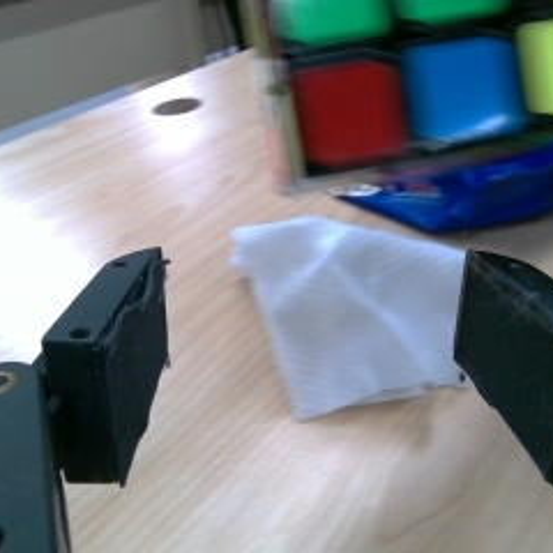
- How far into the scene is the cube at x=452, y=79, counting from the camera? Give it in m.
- Looks like 0.104 metres.
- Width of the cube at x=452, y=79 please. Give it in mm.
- I'd say 23 millimetres.
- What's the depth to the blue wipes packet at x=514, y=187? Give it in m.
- About 0.255 metres from the camera.
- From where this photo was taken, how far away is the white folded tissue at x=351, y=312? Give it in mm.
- The depth is 238 millimetres.
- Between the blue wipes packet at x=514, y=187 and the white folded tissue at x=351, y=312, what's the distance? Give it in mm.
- I get 109 millimetres.
